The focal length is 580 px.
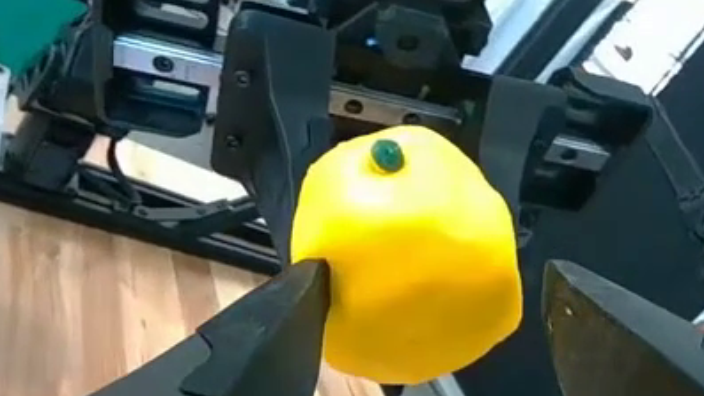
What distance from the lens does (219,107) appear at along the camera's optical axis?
174 millimetres

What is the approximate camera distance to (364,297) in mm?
109

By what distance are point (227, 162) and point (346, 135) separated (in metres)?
0.042

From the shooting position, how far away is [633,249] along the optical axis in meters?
1.736

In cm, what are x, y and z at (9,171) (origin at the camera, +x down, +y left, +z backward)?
(-2.2, 28.7, -49.7)

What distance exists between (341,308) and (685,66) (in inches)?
92.13

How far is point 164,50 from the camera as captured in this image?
0.177 m

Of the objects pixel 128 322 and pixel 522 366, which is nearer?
pixel 128 322

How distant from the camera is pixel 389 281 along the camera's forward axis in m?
0.107

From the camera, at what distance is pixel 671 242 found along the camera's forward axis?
165.6 centimetres

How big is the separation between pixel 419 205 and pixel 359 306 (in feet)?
0.075

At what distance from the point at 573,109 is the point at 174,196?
0.508 meters

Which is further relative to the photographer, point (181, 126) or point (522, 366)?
point (522, 366)

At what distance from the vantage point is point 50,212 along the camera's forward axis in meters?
0.516

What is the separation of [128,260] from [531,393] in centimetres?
198.1

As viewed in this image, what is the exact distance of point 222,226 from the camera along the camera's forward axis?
23.56 inches

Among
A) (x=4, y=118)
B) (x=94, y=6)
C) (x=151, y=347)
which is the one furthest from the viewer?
(x=4, y=118)

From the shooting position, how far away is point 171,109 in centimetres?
19.9

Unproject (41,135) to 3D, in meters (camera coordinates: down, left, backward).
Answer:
(-0.051, 0.253, -0.484)

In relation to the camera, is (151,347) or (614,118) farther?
(151,347)

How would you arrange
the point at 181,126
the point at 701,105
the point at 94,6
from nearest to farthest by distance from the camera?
the point at 94,6
the point at 181,126
the point at 701,105

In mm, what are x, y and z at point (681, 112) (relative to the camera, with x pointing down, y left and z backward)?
(-305, -1187, -1983)

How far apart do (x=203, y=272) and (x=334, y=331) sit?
1.625 feet
